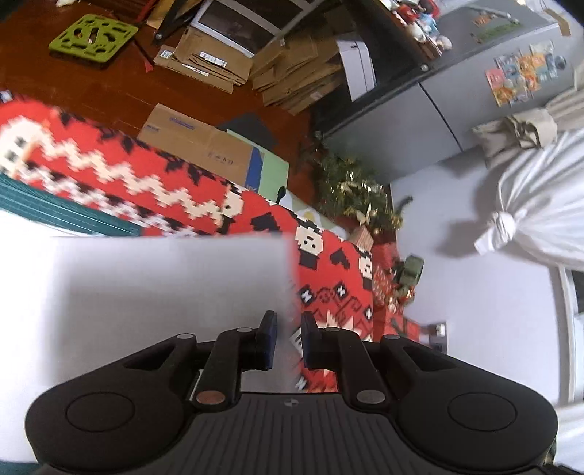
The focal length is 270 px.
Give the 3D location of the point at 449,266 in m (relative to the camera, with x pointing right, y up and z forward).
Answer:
(0.758, -0.057, 1.148)

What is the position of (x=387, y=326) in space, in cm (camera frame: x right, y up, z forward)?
(36.4, -27.3, 97.4)

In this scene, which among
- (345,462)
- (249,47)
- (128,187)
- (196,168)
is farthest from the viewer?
(249,47)

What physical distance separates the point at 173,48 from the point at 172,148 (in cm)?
56.6

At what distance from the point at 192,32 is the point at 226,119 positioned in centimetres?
54.7

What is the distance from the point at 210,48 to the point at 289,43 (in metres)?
0.37

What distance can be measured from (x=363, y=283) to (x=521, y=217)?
37.99 inches

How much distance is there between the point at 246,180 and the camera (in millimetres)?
924

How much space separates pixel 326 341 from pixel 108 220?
0.669 ft

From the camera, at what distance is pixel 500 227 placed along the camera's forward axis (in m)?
0.87

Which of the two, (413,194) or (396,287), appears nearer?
(396,287)

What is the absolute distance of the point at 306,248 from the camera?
0.34 metres

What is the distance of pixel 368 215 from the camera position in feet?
4.38

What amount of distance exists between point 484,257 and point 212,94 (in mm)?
1381

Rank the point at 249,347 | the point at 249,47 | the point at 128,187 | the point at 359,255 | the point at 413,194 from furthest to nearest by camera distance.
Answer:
the point at 413,194
the point at 249,47
the point at 359,255
the point at 128,187
the point at 249,347

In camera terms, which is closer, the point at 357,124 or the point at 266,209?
the point at 266,209

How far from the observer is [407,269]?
1.18 m

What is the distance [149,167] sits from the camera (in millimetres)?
231

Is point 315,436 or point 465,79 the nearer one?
point 315,436

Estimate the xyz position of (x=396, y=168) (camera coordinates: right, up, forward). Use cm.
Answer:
(59.6, 48.9, 141.0)

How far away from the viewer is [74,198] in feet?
0.58

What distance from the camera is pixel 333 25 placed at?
888 mm

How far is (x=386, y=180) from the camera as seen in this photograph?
1.52 meters
